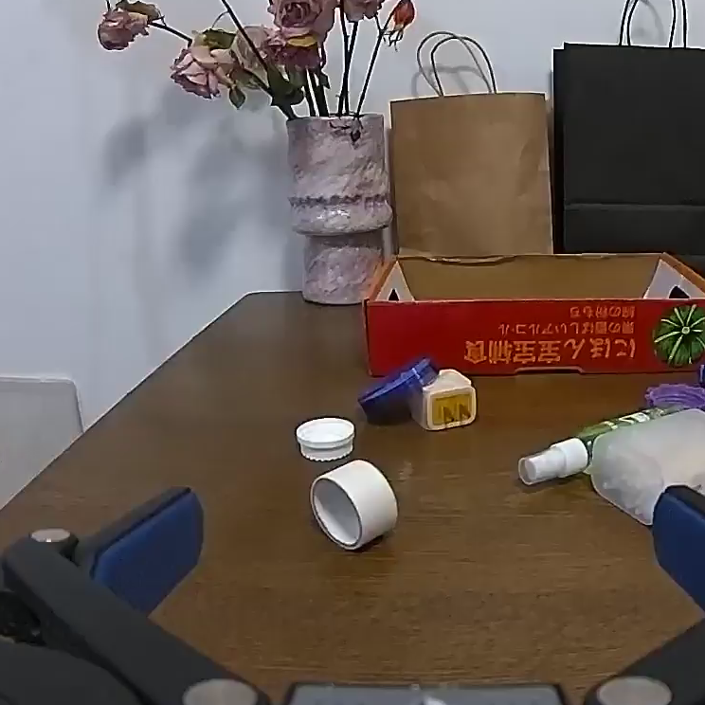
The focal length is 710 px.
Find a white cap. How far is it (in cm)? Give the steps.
Position in the image: (326, 440)
Endpoints: (297, 440), (354, 440)
Size in the image = 354 - 297 = 57 px
Real size ≈ 4.0 cm
Distance = focal length * real size / size in the image = 710 * 4.0 / 57 = 49.8 cm
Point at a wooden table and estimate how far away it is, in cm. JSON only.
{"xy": [245, 406], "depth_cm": 57.8}
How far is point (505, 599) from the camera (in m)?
0.327
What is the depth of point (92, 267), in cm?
103.5
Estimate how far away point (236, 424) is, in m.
0.544
